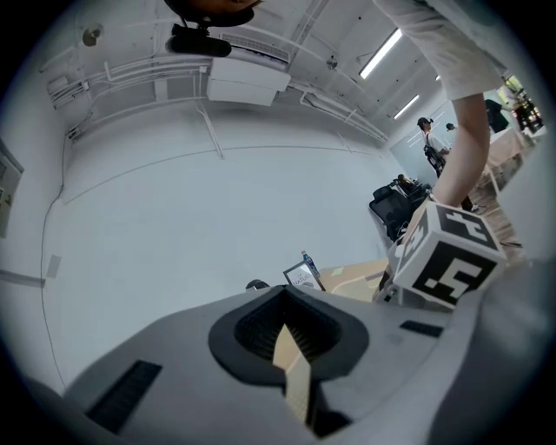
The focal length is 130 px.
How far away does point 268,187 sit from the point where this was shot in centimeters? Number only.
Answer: 110.4
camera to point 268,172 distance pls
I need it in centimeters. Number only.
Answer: 117.1
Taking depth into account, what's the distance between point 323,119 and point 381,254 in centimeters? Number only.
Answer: 298.3
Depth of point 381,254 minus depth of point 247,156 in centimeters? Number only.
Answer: 25.7
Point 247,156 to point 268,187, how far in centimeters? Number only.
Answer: 39.0
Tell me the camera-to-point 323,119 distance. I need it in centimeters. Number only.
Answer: 248.7
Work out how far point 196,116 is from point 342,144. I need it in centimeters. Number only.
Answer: 250.8
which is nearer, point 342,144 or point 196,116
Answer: point 196,116
